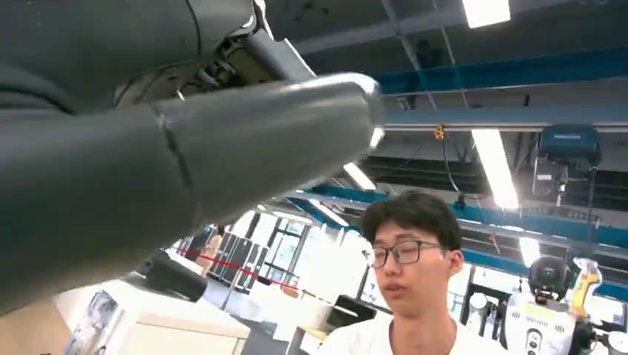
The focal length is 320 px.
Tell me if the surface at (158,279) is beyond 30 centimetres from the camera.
yes
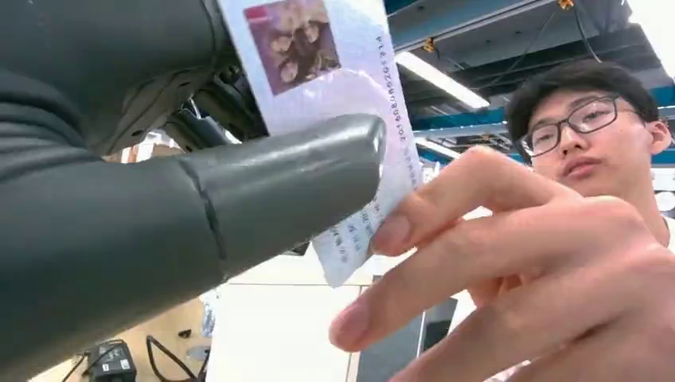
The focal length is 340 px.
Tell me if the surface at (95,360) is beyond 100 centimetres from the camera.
no
